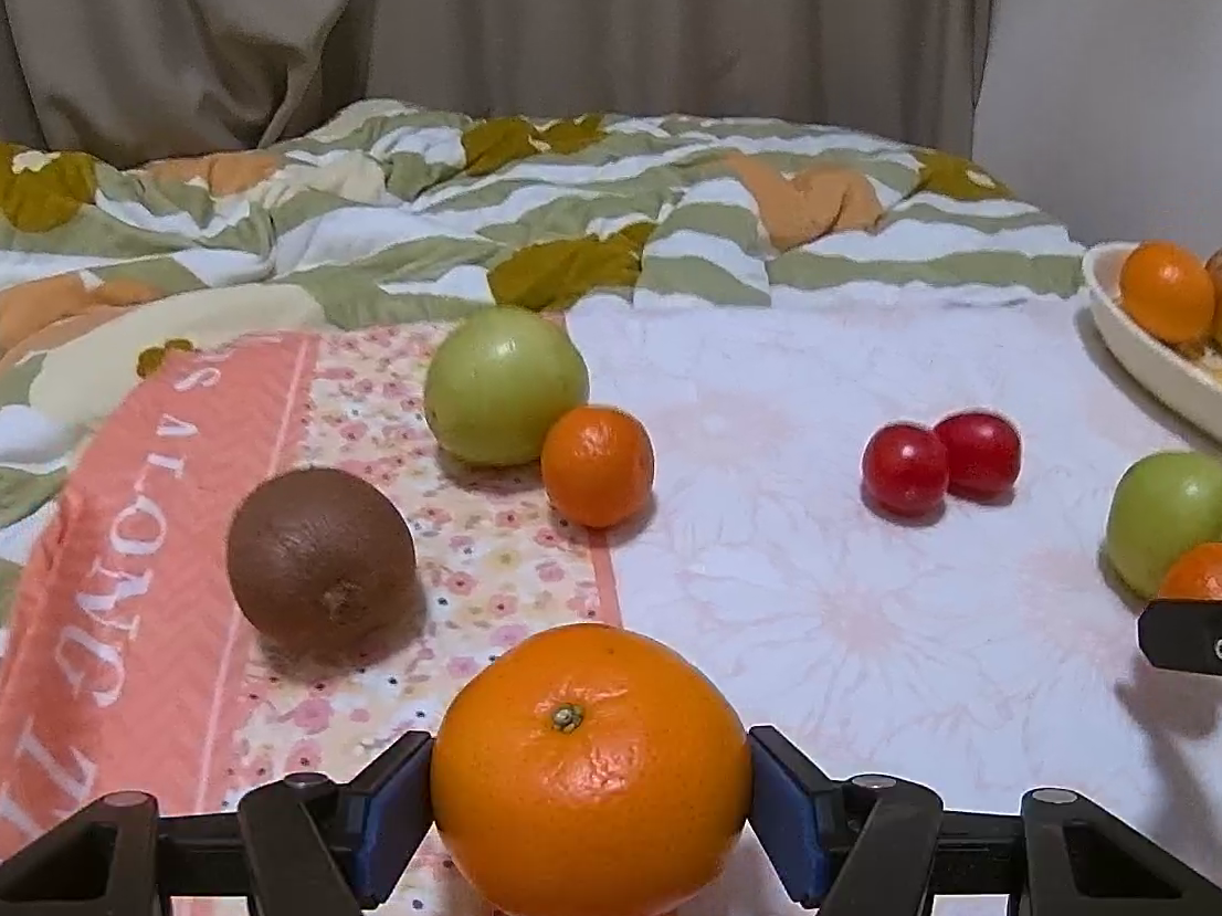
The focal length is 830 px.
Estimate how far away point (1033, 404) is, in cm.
31.5
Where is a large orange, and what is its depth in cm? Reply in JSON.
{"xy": [590, 775], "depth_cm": 12.2}
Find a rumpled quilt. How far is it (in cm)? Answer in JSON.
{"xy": [262, 233], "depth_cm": 82.3}
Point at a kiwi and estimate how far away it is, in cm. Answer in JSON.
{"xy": [323, 562], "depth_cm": 20.2}
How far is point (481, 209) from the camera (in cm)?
89.9
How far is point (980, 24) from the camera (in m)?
1.105
